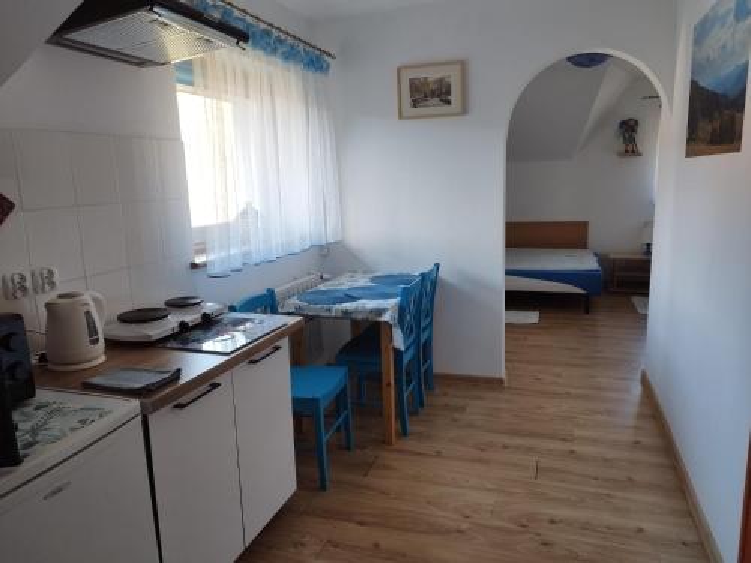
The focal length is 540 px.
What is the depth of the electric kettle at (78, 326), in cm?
163.1
